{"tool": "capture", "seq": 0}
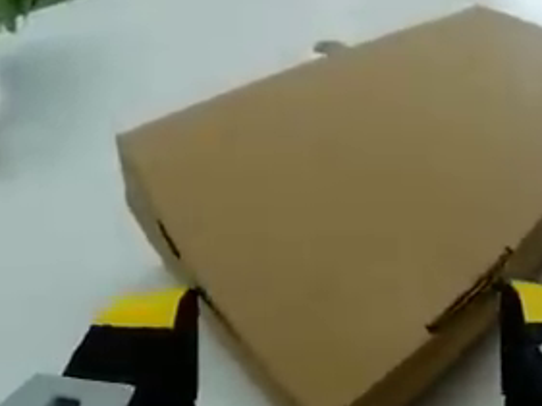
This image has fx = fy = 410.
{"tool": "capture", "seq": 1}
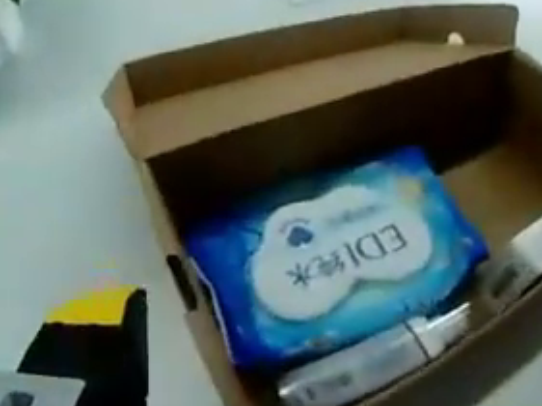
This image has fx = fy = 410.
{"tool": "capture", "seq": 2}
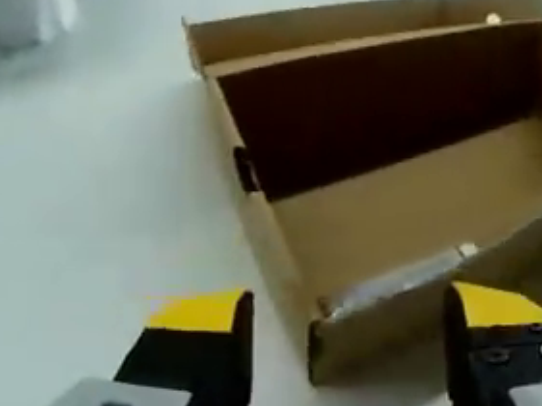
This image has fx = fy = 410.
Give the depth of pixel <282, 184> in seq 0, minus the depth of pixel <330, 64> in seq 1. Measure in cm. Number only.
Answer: -21.9
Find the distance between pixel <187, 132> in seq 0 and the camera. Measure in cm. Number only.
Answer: 17.0
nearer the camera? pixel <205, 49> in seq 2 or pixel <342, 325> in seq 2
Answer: pixel <342, 325> in seq 2
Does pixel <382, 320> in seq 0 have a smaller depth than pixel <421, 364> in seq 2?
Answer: Yes
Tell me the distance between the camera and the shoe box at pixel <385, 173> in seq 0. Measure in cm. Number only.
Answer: 14.3
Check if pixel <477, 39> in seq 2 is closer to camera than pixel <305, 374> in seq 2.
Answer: No
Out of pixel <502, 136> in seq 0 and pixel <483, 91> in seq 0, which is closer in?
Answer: pixel <502, 136> in seq 0
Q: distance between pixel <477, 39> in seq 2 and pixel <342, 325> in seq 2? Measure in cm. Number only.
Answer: 24.0
